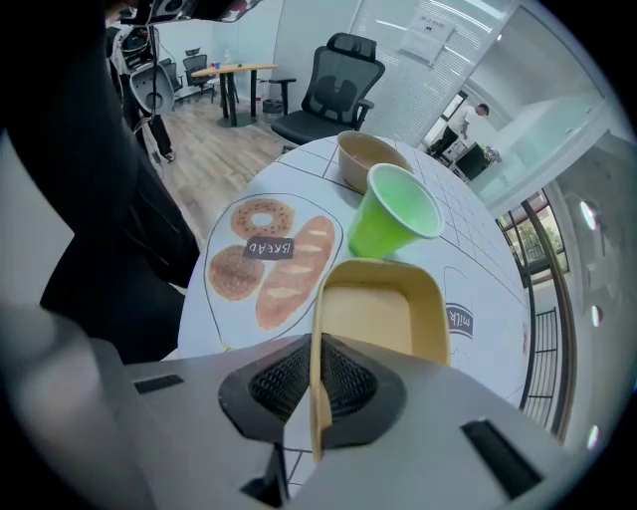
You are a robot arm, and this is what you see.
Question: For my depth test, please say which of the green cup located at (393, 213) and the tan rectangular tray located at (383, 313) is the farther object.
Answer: Farther: the tan rectangular tray

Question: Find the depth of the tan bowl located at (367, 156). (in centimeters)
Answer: 21.6cm from the camera.

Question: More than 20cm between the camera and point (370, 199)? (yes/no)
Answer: No

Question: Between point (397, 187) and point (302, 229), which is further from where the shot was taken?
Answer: Probably point (302, 229).

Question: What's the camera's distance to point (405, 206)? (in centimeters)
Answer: About 13.1cm from the camera.

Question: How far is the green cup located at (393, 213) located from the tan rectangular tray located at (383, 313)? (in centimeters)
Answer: That's roughly 9.8cm.

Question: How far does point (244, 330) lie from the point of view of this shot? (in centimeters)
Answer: 11.0cm or so.

